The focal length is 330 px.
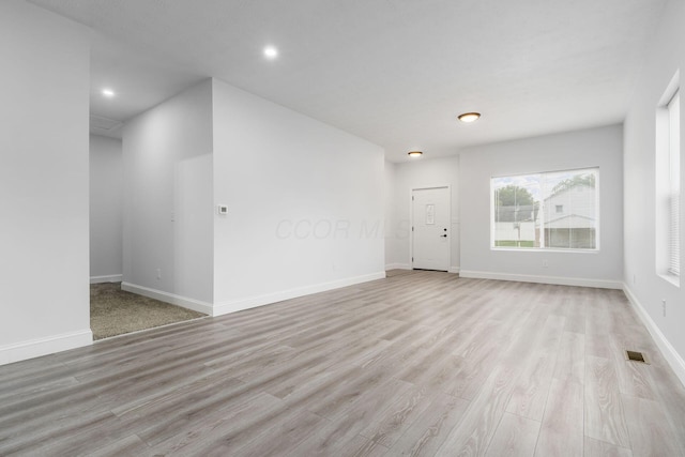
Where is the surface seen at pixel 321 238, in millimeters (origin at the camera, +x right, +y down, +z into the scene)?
(-364, 168, 5703)

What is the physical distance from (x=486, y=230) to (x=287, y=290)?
464cm

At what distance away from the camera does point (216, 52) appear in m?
3.46

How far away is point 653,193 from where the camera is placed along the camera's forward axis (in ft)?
10.7

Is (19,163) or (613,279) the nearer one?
(19,163)

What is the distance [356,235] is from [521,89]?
3.67m

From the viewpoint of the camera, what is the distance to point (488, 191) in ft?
23.4

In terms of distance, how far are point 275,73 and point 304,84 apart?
43 cm

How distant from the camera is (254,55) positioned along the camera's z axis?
3506 mm

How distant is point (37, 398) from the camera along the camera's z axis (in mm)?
2010

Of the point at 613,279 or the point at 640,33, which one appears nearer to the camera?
the point at 640,33

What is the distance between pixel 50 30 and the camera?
2799 millimetres

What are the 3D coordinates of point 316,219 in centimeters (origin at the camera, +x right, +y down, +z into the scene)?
(-45, -15, 557)

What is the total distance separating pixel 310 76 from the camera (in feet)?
13.2

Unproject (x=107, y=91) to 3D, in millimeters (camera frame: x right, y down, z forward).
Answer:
(-3185, -1857, 4438)

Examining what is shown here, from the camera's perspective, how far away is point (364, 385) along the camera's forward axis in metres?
2.16

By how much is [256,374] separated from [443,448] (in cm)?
136

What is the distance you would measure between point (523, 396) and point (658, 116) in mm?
2986

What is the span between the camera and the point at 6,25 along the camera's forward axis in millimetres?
2584

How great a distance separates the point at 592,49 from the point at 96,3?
184 inches

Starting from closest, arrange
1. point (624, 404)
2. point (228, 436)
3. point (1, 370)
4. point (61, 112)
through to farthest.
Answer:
point (228, 436), point (624, 404), point (1, 370), point (61, 112)

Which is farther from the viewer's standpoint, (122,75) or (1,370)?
(122,75)

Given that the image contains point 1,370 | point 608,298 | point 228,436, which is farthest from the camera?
point 608,298
